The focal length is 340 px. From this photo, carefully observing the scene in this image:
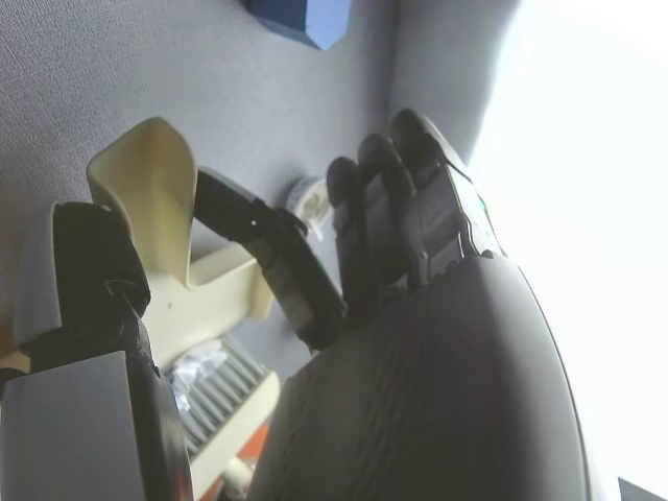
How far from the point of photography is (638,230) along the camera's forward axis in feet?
0.859

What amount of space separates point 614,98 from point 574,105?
0.069 feet

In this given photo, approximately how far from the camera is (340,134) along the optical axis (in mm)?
263

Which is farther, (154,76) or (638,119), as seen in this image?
(638,119)

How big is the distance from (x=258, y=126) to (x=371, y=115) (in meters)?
0.121

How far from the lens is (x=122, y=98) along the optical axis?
0.132 metres

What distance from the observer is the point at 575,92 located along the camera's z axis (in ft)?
0.692

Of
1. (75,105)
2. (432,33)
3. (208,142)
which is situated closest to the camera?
(75,105)

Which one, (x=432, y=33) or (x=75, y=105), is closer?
(x=75, y=105)

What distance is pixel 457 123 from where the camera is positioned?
0.262m

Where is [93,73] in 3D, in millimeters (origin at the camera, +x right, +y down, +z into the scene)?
(-94, -69, 120)

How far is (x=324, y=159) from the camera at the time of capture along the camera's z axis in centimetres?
26.1

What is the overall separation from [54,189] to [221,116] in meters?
0.079

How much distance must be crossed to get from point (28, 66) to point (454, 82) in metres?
0.231

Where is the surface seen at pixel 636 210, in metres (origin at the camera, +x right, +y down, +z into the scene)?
(0.206, -0.042, 0.252)

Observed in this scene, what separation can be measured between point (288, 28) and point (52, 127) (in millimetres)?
99

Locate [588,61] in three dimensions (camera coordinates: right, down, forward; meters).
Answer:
(0.133, -0.119, 0.195)

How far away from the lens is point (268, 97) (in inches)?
7.46

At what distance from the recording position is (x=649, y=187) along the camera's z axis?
0.773 feet

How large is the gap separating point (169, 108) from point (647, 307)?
15.45 inches

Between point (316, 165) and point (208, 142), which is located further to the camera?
point (316, 165)

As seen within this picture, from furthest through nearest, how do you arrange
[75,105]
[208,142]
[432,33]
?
[432,33] > [208,142] > [75,105]

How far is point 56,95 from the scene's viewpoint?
0.114 m
